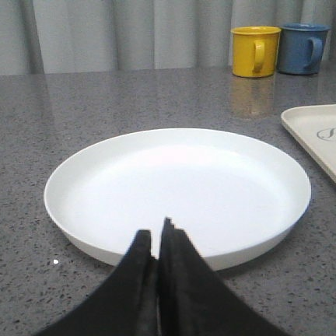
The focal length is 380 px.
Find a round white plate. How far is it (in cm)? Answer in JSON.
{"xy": [177, 195], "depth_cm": 28.6}
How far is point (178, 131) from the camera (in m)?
0.356
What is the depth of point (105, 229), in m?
0.248
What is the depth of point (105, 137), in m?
0.405
